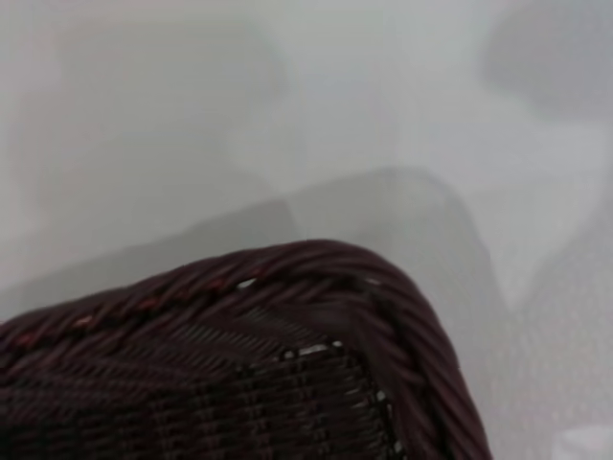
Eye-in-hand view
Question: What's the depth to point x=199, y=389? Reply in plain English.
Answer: The z-distance from the camera to point x=199, y=389 is 23.9 centimeters.

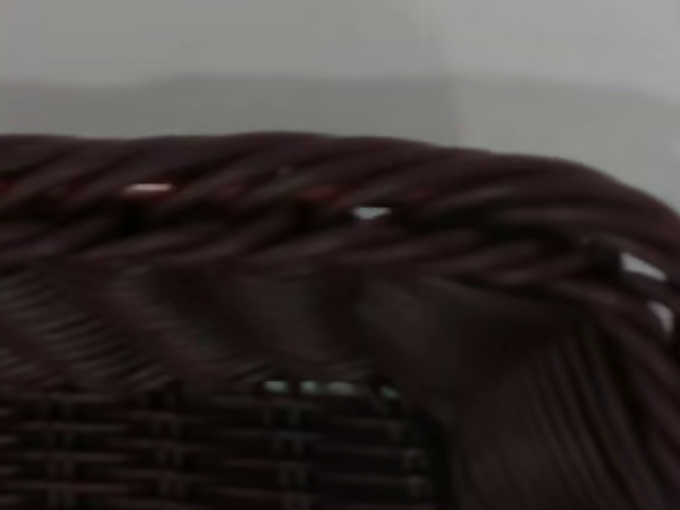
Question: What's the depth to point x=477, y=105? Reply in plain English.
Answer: The z-distance from the camera to point x=477, y=105 is 21.9 centimeters.

